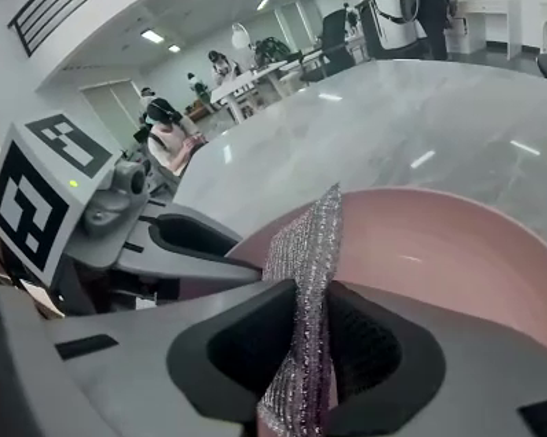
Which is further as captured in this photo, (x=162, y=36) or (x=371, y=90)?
(x=162, y=36)

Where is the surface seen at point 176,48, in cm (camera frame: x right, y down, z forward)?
(-208.0, -319.3, 319.6)

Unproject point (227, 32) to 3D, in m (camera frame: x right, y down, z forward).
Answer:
(-1.058, -3.496, 3.079)

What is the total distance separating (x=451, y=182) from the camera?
0.145m

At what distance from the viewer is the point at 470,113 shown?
173mm

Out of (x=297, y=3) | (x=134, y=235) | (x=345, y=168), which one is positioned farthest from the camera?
(x=297, y=3)

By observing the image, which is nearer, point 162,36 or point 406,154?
point 406,154

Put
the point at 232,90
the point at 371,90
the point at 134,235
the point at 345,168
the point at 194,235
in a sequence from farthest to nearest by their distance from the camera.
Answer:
1. the point at 232,90
2. the point at 371,90
3. the point at 345,168
4. the point at 194,235
5. the point at 134,235

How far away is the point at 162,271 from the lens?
124mm

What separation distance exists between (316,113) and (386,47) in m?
3.149

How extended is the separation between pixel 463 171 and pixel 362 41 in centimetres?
362.2

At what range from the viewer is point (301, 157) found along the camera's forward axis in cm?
28.8

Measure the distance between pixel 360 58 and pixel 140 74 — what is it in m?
4.395

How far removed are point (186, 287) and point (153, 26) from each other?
15.058 ft

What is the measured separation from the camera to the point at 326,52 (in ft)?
5.311

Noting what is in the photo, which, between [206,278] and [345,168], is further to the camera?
[345,168]

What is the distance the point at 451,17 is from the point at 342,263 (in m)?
3.691

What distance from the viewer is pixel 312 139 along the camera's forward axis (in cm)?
31.0

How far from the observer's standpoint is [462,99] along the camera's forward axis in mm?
194

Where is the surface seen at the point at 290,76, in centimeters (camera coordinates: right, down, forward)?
(15.8, -171.2, 215.7)

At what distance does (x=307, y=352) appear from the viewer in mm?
107

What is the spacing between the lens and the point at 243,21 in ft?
9.742

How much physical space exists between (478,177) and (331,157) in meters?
0.172
